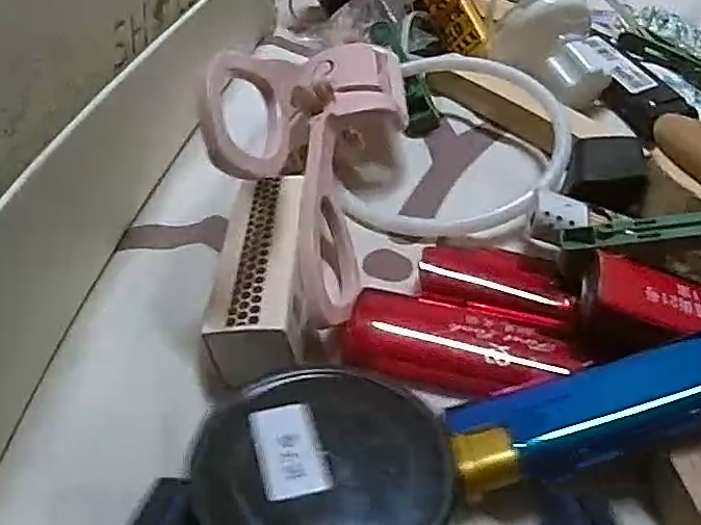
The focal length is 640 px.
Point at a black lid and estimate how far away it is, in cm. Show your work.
Pixel: (319, 477)
Edge pixels: (189, 478), (453, 478)
Span in the image = 453 - 189 = 264 px
Real span ≈ 4.6 cm
Depth = focal length * real span / span in the image = 640 * 4.6 / 264 = 11.2 cm
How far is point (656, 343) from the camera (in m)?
0.14
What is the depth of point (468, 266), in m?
0.16
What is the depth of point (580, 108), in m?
0.23
